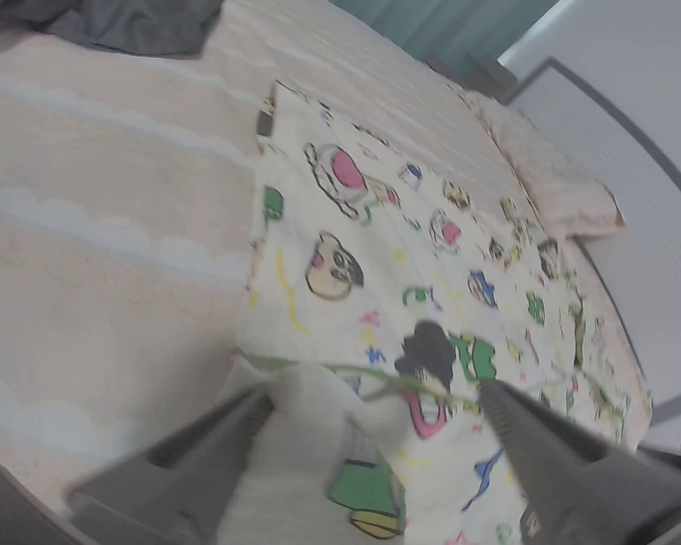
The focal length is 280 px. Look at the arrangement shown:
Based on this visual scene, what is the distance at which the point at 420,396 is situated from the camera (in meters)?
0.135

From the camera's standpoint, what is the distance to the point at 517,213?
44.6 cm

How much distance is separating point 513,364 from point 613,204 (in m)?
0.904

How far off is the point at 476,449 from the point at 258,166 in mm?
215

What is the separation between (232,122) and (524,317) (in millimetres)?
322

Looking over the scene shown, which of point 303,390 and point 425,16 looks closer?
point 303,390

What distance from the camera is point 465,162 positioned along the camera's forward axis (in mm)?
440

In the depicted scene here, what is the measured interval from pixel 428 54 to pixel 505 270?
1531mm

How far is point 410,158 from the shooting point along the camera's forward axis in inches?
10.88

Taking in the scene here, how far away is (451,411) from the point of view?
0.142 m

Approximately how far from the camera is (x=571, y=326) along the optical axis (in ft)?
1.091

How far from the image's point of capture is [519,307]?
0.863ft

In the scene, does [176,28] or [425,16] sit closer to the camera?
[176,28]

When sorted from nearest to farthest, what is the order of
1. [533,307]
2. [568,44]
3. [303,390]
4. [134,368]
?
[134,368], [303,390], [533,307], [568,44]

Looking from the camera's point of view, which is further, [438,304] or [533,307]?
[533,307]

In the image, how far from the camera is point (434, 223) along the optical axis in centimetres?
24.9

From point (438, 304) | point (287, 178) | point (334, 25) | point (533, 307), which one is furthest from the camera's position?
point (334, 25)

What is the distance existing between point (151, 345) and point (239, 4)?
1.537 ft

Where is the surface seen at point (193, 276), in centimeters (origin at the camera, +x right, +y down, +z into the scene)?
(-6.5, 0.2, 11.6)

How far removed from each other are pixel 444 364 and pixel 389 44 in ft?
3.440

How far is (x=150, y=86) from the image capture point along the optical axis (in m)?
0.148

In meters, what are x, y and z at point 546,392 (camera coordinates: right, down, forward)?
(0.196, 0.123, 0.217)

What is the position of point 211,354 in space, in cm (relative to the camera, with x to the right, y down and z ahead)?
(-5.2, 3.3, 10.6)
